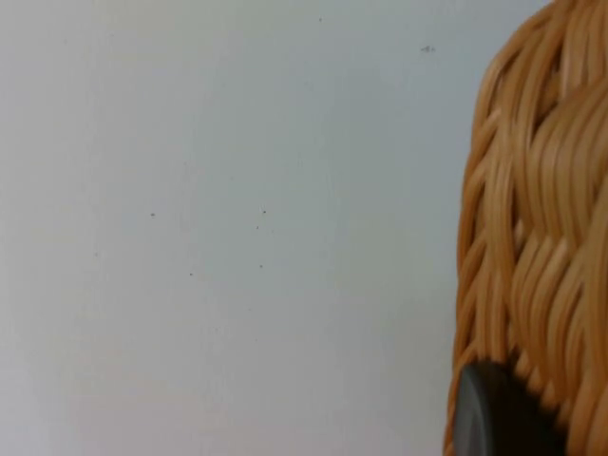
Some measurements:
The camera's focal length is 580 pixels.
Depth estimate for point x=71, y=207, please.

about 20.7cm

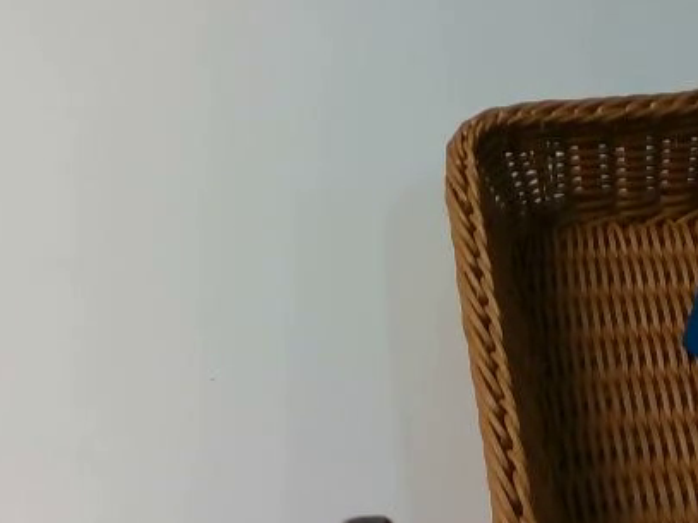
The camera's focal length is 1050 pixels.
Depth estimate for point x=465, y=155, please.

about 49.3cm

